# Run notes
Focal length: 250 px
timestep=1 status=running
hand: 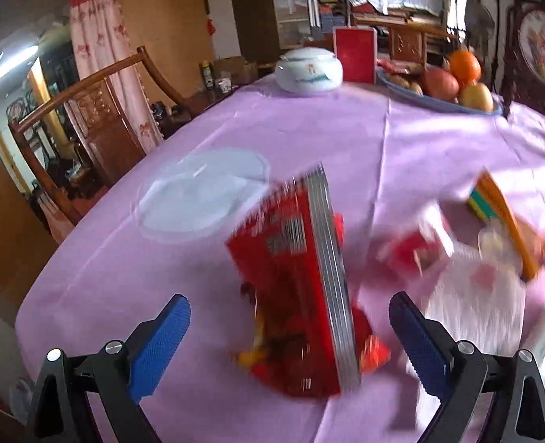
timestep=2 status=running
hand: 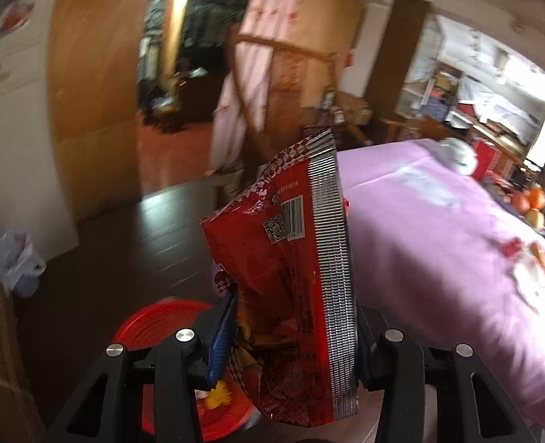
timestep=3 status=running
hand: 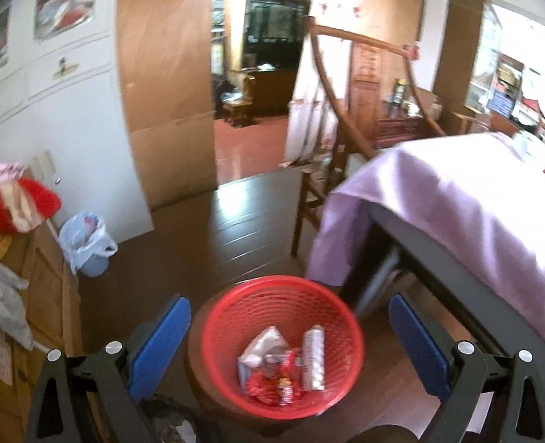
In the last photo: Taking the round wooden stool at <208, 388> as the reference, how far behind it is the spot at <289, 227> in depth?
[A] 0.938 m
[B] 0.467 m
A
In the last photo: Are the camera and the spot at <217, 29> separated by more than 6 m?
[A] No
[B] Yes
A
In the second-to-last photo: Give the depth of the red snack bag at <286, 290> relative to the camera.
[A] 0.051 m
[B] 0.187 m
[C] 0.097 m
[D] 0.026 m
C
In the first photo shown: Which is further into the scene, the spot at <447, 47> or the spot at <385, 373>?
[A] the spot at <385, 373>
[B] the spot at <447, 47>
B
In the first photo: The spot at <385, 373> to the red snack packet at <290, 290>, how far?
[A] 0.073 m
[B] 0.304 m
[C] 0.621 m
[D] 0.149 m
A
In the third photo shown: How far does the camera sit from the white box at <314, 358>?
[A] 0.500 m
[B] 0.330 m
B
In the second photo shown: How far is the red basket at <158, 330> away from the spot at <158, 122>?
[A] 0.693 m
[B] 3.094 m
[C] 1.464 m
B
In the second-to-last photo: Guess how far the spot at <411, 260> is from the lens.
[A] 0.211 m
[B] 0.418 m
A
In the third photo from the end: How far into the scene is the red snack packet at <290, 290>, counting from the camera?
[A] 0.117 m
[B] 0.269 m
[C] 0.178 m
A
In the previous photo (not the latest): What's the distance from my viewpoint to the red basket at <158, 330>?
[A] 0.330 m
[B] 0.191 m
A
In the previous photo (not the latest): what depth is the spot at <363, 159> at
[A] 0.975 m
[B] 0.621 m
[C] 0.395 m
C
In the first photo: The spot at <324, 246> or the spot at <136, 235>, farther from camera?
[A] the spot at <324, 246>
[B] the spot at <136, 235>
B
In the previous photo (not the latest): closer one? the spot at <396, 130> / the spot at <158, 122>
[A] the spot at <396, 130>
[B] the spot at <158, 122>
A
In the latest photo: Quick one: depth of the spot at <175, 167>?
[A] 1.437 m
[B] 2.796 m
A
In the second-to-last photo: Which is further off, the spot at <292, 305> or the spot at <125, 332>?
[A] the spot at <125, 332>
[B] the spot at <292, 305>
A
